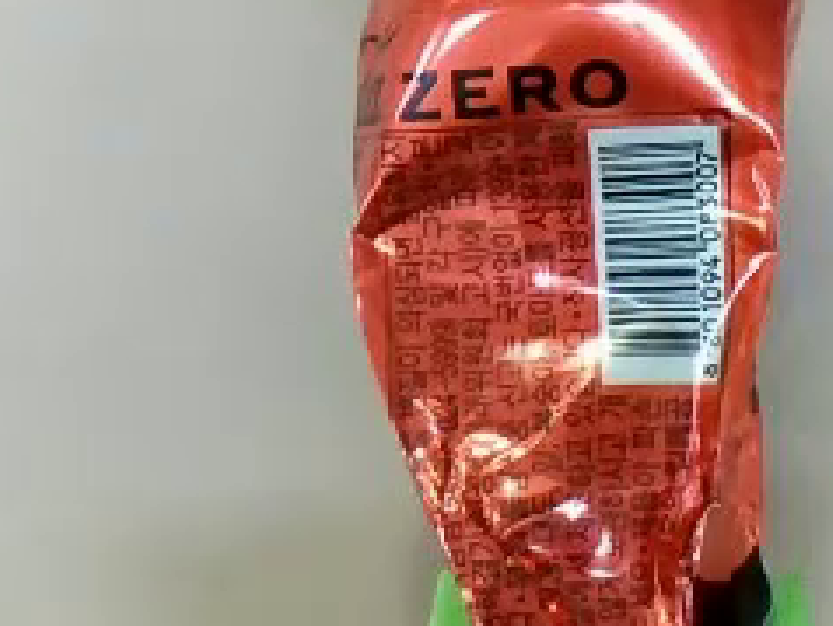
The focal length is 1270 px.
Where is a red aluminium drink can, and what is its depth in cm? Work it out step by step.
Location: (572, 78)
Endpoints: (409, 451), (758, 465)
Span in pixels = √((758 - 409)² + (465 - 451)²) = 349 px
True span ≈ 3.8 cm
Depth = focal length · true span / span in pixels = 1270 · 3.8 / 349 = 13.8 cm
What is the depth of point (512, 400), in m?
0.131
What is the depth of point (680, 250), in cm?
12.8
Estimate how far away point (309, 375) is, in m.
0.175
